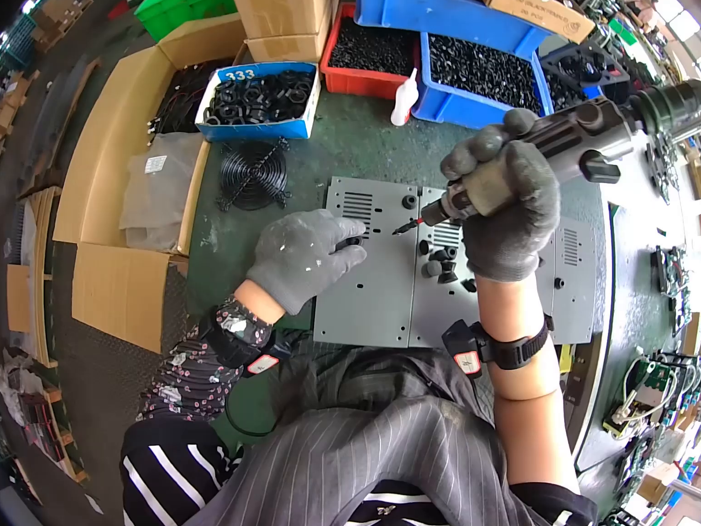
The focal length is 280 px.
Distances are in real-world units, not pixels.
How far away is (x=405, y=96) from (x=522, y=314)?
11.23 inches

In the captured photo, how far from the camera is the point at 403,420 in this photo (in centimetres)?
20.9

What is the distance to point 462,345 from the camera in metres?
0.250

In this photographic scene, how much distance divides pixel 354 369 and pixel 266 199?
0.270 m

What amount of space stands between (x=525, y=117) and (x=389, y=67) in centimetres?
25.9

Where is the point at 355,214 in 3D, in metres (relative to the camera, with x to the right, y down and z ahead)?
(0.006, -0.059, 0.338)

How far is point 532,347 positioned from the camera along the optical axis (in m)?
0.219

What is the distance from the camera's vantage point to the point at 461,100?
299 mm

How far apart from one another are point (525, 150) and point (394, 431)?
0.222 meters

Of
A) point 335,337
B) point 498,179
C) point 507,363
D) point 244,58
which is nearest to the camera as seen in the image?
point 498,179

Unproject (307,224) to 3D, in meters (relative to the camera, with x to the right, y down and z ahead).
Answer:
(-0.041, -0.037, 0.264)

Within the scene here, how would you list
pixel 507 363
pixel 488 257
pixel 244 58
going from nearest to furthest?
pixel 488 257, pixel 507 363, pixel 244 58

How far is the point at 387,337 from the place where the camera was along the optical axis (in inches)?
12.90

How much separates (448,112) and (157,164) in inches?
18.70

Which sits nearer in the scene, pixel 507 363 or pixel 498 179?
pixel 498 179

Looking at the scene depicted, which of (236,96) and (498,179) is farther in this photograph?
(236,96)

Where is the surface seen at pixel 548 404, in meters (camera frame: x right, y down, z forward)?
(0.221, 0.157, 0.225)

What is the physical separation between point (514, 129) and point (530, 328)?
0.570ft

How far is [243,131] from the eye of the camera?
32.1 cm

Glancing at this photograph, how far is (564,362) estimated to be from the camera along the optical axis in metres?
0.425

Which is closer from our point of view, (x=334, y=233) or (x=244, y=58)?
(x=334, y=233)

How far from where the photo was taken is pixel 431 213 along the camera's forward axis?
0.228 m

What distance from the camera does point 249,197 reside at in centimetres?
33.6
